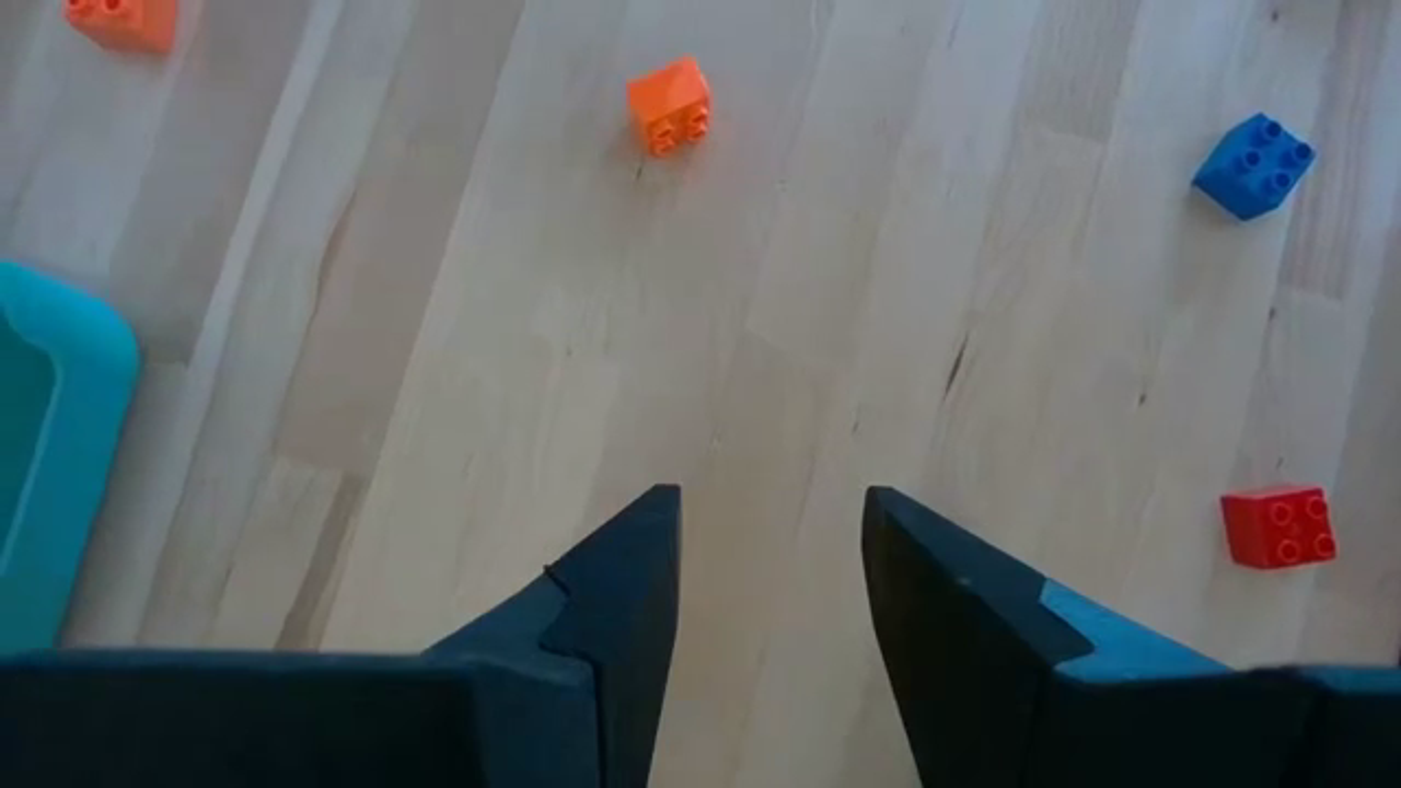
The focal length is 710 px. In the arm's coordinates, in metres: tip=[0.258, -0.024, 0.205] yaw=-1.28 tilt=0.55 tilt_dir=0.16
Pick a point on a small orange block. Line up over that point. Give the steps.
Small orange block: at (668, 95)
Where the gripper would land: (696, 535)
Offset right in the picture ≈ -0.014 m
Offset up in the picture ≈ 0.190 m
Picture right, in the arm's axes = (cos(yaw), sin(yaw)) = (cos(-1.28), sin(-1.28)) = (0.287, -0.958)
Picture up, in the arm's axes = (-sin(yaw), cos(yaw)) = (0.958, 0.287)
Move = offset right * picture right + offset up * picture up = -0.014 * (0.287, -0.958) + 0.190 * (0.958, 0.287) = (0.178, 0.068) m
New position = tip + move = (0.258, -0.024) + (0.178, 0.068) = (0.436, 0.044) m
Length of the move = sqrt(0.178^2 + 0.068^2) = 0.191 m
Lined up to begin with (within 0.02 m)? 0.191 >= 0.02, so no
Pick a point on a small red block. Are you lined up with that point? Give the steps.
Small red block: at (1277, 515)
Where the gripper would land: (696, 535)
Offset right in the picture ≈ 0.254 m
Offset up in the picture ≈ 0.006 m
Picture right, in the arm's axes = (cos(yaw), sin(yaw)) = (cos(-1.28), sin(-1.28)) = (0.287, -0.958)
Picture up, in the arm's axes = (-sin(yaw), cos(yaw)) = (0.958, 0.287)
Move = offset right * picture right + offset up * picture up = 0.254 * (0.287, -0.958) + 0.006 * (0.958, 0.287) = (0.079, -0.242) m
New position = tip + move = (0.258, -0.024) + (0.079, -0.242) = (0.337, -0.266) m
Length of the move = sqrt(0.079^2 + (-0.242)^2) = 0.255 m
Lined up (within 0.02 m)? 0.255 >= 0.02, so no
